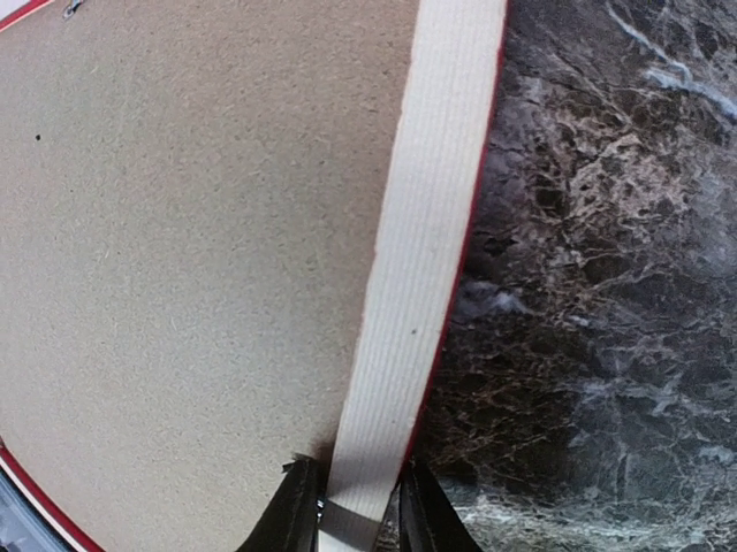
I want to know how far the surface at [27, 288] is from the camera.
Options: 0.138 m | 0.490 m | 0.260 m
0.138 m
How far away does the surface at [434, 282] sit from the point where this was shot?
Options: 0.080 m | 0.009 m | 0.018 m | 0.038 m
0.080 m
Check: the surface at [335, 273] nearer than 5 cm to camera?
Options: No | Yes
No
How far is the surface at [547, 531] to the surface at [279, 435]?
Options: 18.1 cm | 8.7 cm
8.7 cm
